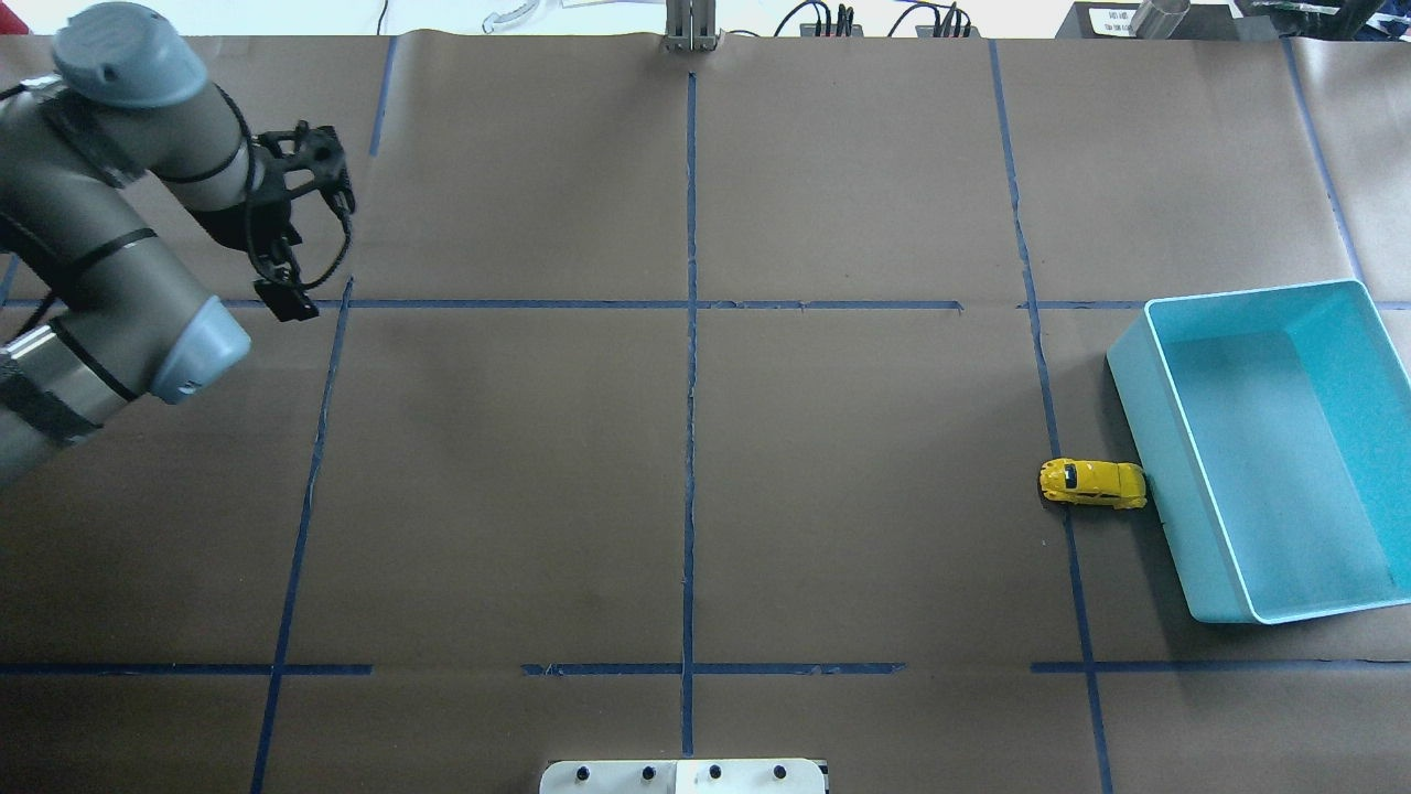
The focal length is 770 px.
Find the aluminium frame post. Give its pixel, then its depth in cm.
(689, 24), 99.0 cm
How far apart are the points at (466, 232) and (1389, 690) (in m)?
1.092
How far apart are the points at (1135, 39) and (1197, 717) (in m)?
0.858
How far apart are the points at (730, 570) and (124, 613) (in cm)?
60.3
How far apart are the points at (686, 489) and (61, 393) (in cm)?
52.0
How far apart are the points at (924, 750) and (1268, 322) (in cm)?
62.4
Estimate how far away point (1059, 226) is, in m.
0.938
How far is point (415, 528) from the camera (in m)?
0.800
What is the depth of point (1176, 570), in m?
0.790
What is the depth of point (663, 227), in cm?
93.6
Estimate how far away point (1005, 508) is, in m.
0.817
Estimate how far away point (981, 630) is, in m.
0.771
